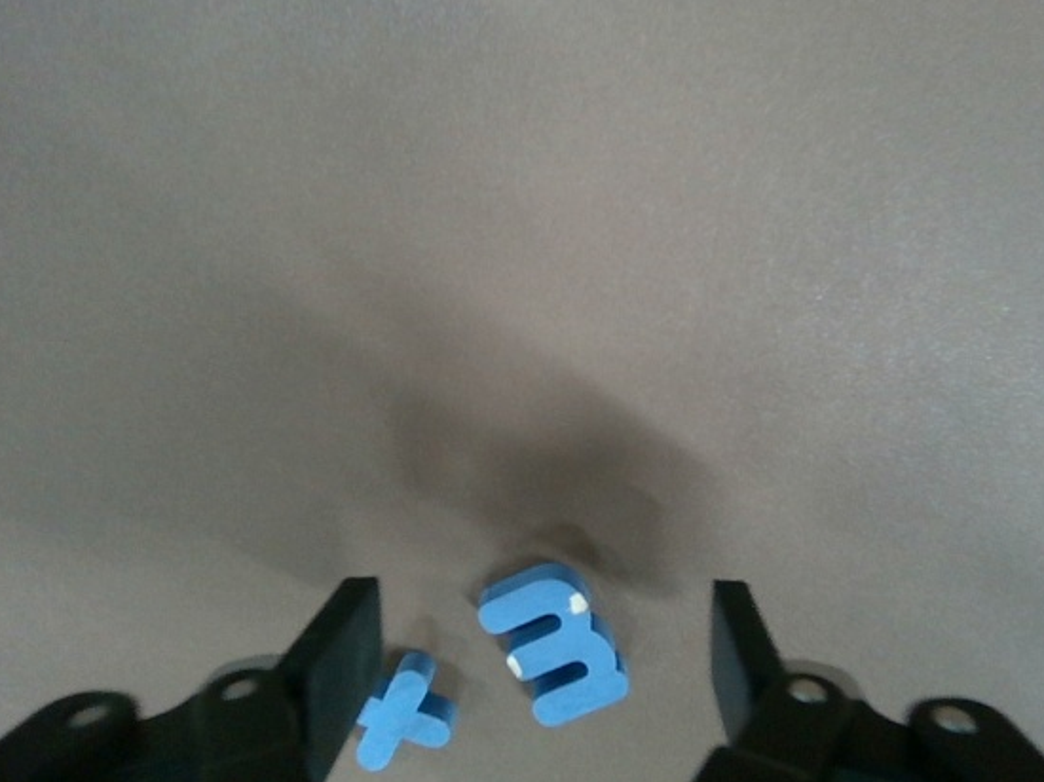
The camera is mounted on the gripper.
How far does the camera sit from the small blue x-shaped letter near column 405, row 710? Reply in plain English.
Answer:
About 16.9 cm.
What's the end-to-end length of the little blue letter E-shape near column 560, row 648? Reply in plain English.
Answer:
Best guess, 3.7 cm.
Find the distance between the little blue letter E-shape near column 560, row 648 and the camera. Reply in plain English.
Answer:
Maybe 16.4 cm.
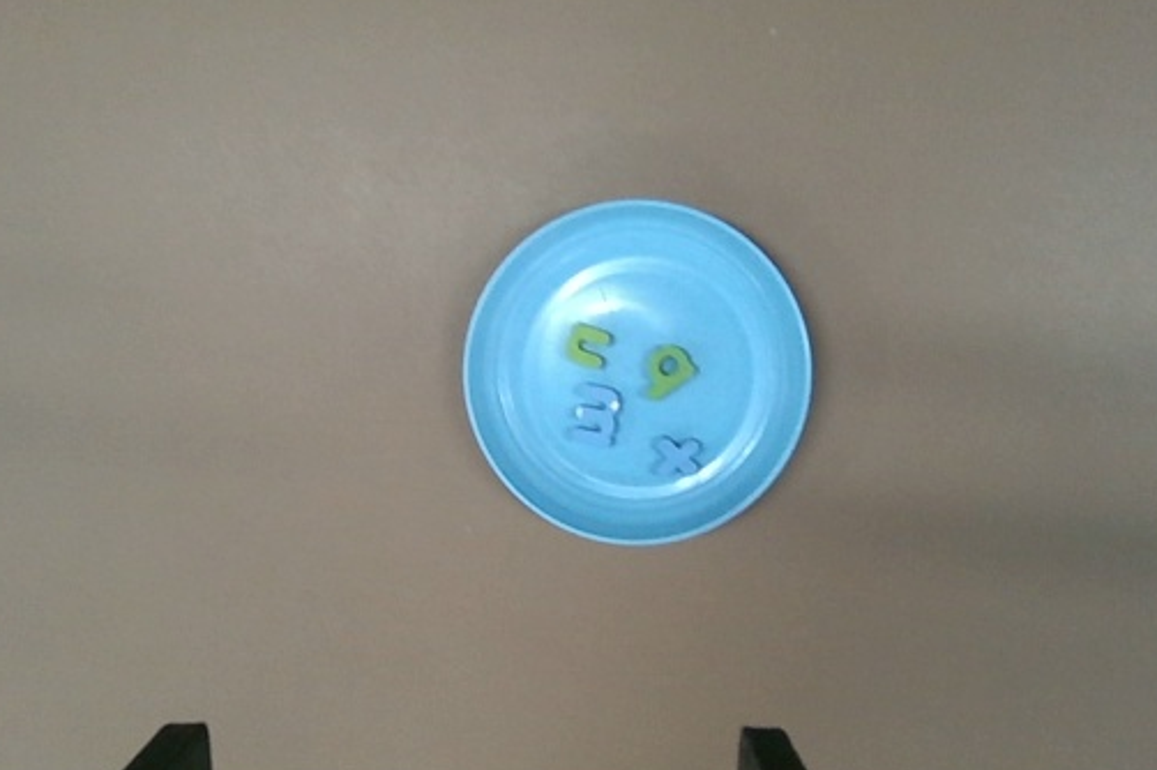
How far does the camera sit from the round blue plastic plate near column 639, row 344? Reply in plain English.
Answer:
About 53.3 cm.
